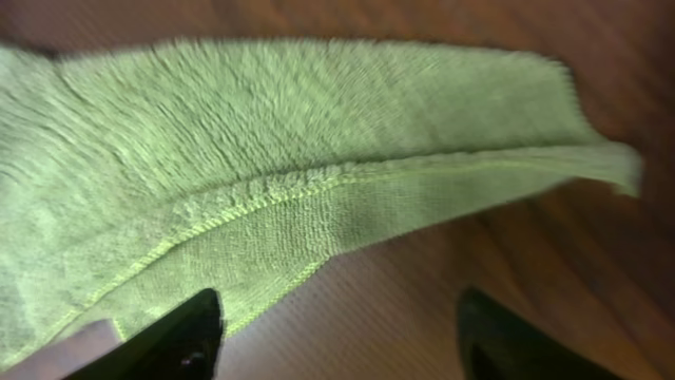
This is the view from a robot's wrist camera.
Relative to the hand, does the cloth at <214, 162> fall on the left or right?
Left.
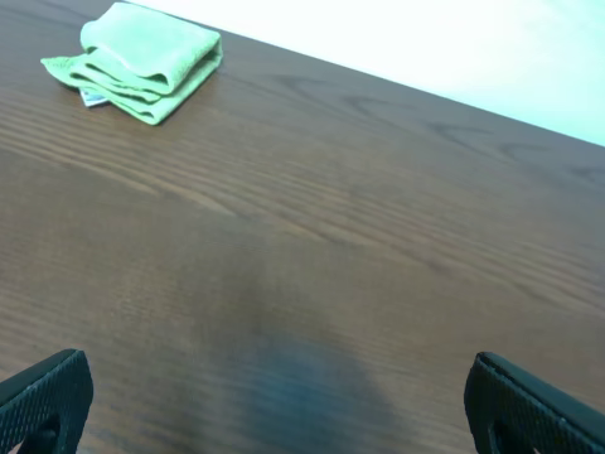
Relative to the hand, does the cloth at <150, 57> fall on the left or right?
Left.
